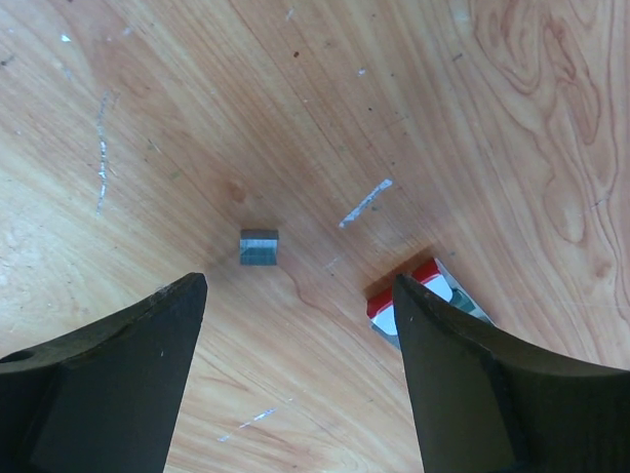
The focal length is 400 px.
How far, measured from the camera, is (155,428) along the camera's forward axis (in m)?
0.104

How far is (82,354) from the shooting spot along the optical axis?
75mm

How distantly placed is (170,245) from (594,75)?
0.526 feet

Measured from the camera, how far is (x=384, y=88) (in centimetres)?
12.5

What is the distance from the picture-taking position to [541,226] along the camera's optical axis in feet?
0.564

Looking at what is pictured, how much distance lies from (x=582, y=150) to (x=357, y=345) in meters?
0.130

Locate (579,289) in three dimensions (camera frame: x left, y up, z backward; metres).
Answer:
(-0.136, -0.027, -0.204)

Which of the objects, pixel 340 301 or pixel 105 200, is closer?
pixel 105 200

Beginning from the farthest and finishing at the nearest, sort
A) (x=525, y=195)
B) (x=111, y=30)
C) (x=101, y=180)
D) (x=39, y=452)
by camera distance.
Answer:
1. (x=525, y=195)
2. (x=101, y=180)
3. (x=111, y=30)
4. (x=39, y=452)

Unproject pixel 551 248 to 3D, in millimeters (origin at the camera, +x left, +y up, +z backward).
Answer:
(-108, -6, -182)

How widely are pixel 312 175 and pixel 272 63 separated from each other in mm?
40

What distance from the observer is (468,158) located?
0.477 feet

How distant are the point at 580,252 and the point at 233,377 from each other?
178mm

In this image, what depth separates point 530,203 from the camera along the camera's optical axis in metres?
0.163

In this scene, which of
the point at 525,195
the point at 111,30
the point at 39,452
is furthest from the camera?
the point at 525,195

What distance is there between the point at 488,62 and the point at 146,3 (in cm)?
10.2

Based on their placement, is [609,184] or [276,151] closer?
[276,151]

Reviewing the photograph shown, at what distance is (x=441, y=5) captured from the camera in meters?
0.113

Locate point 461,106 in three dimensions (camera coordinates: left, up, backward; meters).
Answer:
(-0.049, 0.044, -0.133)

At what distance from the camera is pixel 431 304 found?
111mm

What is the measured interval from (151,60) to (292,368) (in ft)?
0.507

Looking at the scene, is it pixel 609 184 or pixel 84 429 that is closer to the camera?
pixel 84 429

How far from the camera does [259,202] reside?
0.143 metres
